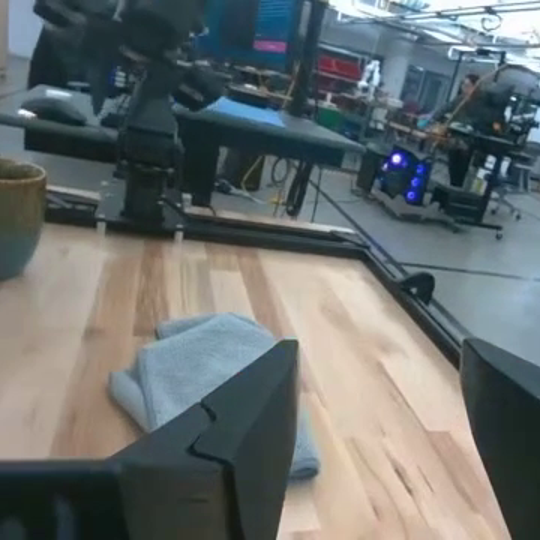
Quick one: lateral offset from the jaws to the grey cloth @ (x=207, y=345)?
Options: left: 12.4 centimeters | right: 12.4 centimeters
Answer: left: 12.4 centimeters
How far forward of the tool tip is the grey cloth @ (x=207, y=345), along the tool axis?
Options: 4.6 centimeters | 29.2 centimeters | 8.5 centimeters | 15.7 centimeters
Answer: 29.2 centimeters
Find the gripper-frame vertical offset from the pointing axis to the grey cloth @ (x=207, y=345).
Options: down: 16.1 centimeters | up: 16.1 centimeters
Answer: down: 16.1 centimeters
